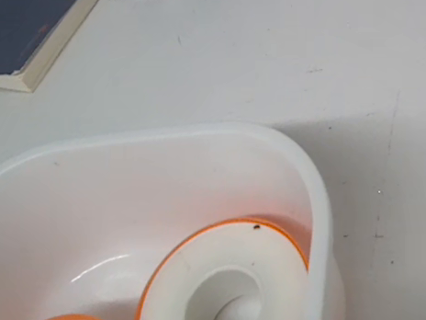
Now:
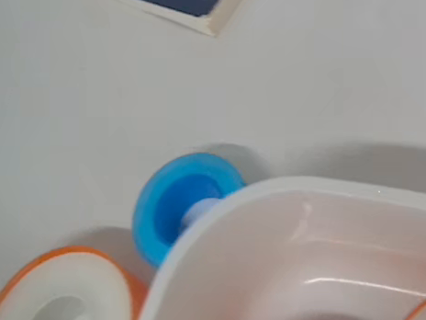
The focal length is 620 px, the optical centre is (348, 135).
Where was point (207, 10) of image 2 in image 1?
[20, 67]
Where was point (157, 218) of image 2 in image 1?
out of view
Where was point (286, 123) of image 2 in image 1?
hidden
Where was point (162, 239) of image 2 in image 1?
out of view
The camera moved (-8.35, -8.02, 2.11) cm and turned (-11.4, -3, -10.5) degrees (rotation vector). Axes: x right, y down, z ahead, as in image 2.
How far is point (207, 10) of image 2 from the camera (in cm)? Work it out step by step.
Same point in image 1: (20, 67)
Lens distortion: small, but non-square pixels can throw off triangulation
Depth by eye ≈ 34.3 cm
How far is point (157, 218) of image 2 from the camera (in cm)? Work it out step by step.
Same point in image 1: out of view, so can't triangulate
Depth by eye ≈ 28.3 cm
